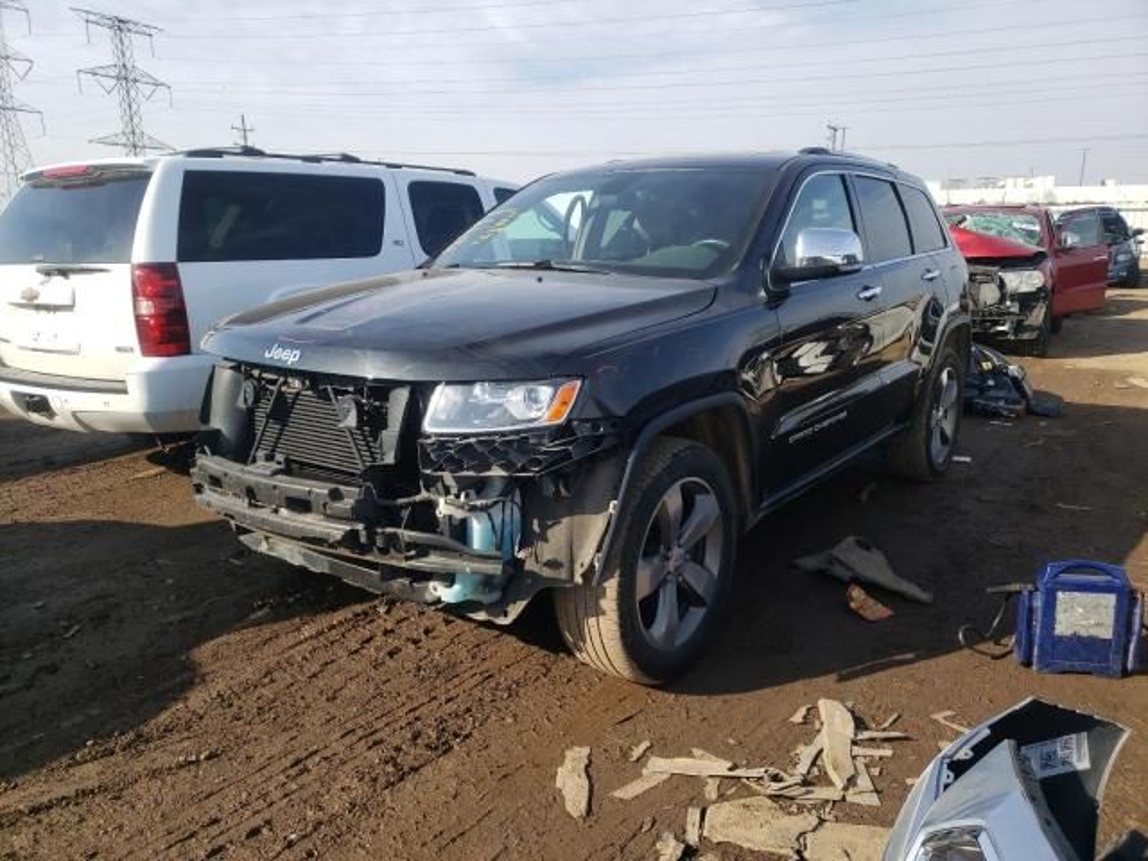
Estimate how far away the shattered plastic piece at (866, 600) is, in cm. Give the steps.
Opposite edges: (847, 586), (890, 617)
Physical size ≈ 24.0 cm
Size in pixels = sqrt((890 - 847)^2 + (617 - 586)^2) = 53 px
Focal length ≈ 890 px
Distance from the camera = focal length * physical size / size in pixels = 890 * 24.0 / 53 = 403.0 cm
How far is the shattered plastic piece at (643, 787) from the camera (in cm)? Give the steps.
Opposite edges: (616, 799), (664, 773)
Physical size ≈ 17.3 cm
Size in pixels = sqrt((664 - 616)^2 + (799 - 773)^2) = 55 px
Distance from the camera = focal length * physical size / size in pixels = 890 * 17.3 / 55 = 279.9 cm
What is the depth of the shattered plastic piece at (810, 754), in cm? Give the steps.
Opposite edges: (821, 733), (798, 774)
Physical size ≈ 15.6 cm
Size in pixels = sqrt((821 - 798)^2 + (774 - 733)^2) = 47 px
Distance from the camera = focal length * physical size / size in pixels = 890 * 15.6 / 47 = 295.4 cm
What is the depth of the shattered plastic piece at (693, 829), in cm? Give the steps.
Opposite edges: (695, 806), (692, 847)
Physical size ≈ 12.0 cm
Size in pixels = sqrt((695 - 692)^2 + (847 - 806)^2) = 41 px
Distance from the camera = focal length * physical size / size in pixels = 890 * 12.0 / 41 = 260.5 cm
